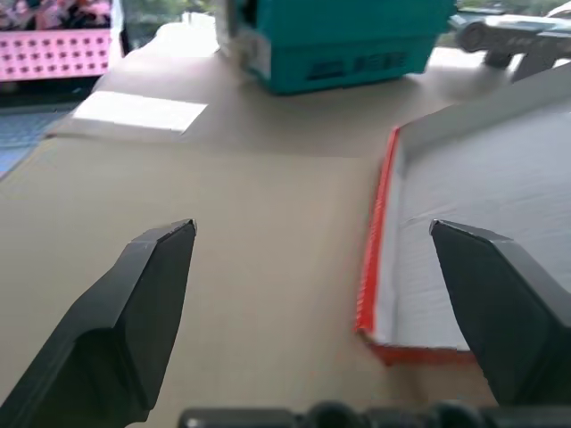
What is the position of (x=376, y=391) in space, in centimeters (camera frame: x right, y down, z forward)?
(3.6, 7.0, 13.9)

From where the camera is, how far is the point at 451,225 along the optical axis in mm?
99

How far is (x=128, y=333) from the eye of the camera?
62 mm

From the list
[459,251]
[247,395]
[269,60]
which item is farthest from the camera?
[269,60]

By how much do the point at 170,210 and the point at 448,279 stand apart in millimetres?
175

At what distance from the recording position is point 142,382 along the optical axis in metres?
0.066

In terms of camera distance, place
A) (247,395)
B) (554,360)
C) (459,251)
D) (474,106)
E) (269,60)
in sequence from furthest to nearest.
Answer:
(269,60) → (474,106) → (247,395) → (459,251) → (554,360)

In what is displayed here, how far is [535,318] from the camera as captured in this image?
0.064m

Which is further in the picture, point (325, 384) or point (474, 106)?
point (474, 106)

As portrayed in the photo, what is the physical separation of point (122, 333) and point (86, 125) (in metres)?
0.308

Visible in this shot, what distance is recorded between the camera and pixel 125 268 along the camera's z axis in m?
0.070

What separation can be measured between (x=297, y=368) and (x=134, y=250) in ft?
0.320

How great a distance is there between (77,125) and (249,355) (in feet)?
0.896

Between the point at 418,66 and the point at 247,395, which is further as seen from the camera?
the point at 418,66

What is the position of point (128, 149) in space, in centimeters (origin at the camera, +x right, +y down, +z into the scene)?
(-12.8, -5.3, 28.2)

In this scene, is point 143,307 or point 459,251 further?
point 459,251

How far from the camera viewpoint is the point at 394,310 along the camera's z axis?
16.9cm

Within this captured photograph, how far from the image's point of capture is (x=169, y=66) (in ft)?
1.488

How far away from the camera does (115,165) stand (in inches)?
10.34

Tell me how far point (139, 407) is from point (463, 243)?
83 mm

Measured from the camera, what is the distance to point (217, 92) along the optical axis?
1.287 feet

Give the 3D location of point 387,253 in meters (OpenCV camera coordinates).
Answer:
(0.056, 0.021, 0.193)

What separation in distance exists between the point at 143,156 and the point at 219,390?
19.9cm
